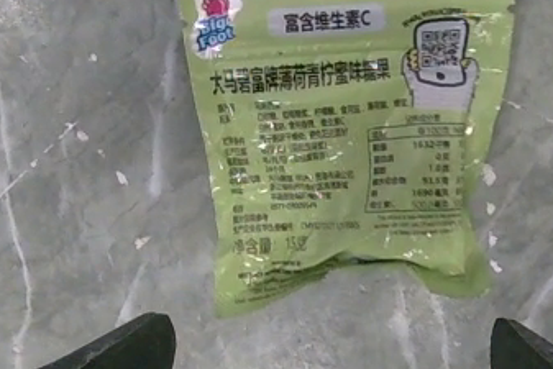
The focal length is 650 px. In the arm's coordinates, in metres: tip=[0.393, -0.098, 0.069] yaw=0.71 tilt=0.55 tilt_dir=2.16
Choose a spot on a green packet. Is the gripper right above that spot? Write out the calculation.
Green packet: at (345, 120)
Going straight down, the gripper lands at: (351, 271)
Offset right in the picture ≈ -0.002 m
Offset up in the picture ≈ 0.044 m
Picture right, in the arm's axes = (cos(yaw), sin(yaw)) = (cos(0.71), sin(0.71)) = (0.758, 0.652)
Picture up, in the arm's axes = (-sin(yaw), cos(yaw)) = (-0.652, 0.758)
Move = offset right × picture right + offset up × picture up = -0.002 × (0.758, 0.652) + 0.044 × (-0.652, 0.758) = (-0.030, 0.032) m
Target = tip + move = (0.393, -0.098) + (-0.030, 0.032) = (0.363, -0.066) m
Length of the move = √((-0.030)² + 0.032²) = 0.044 m
Lined up (within 0.02 m)? 0.044 ≥ 0.02, so no
